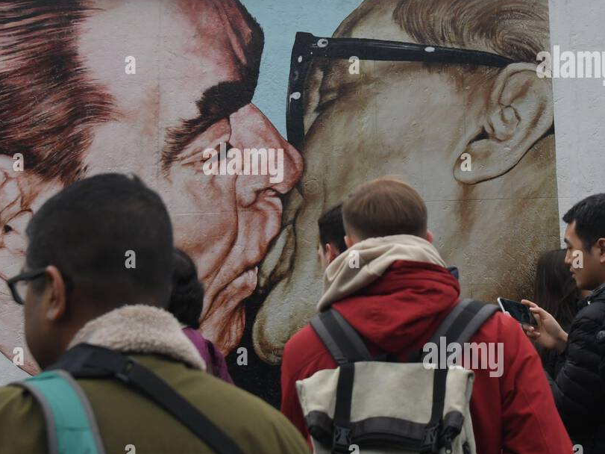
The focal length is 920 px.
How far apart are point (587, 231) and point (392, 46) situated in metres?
3.02

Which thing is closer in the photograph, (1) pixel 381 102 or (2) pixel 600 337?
(2) pixel 600 337

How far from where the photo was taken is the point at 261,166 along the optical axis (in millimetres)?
6379

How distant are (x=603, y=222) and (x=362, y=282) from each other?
1.52m

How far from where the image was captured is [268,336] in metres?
6.22

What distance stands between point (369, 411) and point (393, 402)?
7cm

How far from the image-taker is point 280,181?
20.8 feet

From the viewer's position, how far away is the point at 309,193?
631cm

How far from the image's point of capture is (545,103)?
6.27 m

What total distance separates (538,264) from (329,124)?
8.09 ft

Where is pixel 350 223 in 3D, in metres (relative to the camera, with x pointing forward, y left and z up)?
(2.80, -0.15, 0.01)

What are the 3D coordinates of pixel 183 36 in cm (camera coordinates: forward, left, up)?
(657, 86, 137)

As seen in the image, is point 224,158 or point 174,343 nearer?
point 174,343

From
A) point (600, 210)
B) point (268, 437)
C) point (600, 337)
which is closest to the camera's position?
point (268, 437)

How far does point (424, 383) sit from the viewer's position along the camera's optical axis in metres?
2.44

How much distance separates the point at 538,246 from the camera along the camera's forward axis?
6.11 metres

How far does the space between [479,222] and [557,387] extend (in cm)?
300

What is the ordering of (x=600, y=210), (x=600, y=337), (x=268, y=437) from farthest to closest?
(x=600, y=210)
(x=600, y=337)
(x=268, y=437)

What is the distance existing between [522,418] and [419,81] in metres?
4.08

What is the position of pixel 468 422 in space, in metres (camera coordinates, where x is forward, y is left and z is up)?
(2.46, -0.43, -0.51)

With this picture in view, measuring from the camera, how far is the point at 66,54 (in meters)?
6.67

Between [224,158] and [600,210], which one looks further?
[224,158]

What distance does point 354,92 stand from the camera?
640 cm
